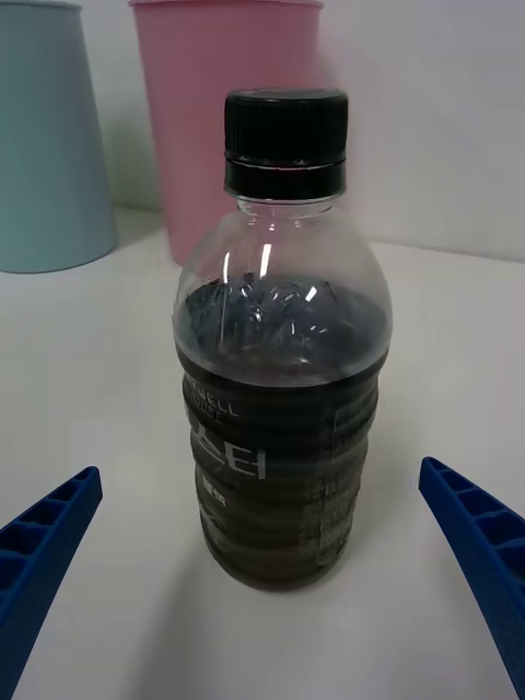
Would you say the bottle @ <279, 350> or point <88, 89> is farther from the camera? If something is missing from the image, reply "unknown". I'd go with point <88, 89>.
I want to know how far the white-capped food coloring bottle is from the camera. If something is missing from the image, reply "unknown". unknown
I'm wondering how far point <91, 280> is from point <365, 485>. 33.0 centimetres
Find a pink bin. Give the pixel, then the depth in cm. If something is missing from the image, reply "unknown". <195, 109>, 34.5 centimetres
Tell me how far into the scene the light blue bin sits, measured from the camera. If something is missing from the image, reply "unknown". 38.4 centimetres.
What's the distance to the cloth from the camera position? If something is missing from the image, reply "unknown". unknown
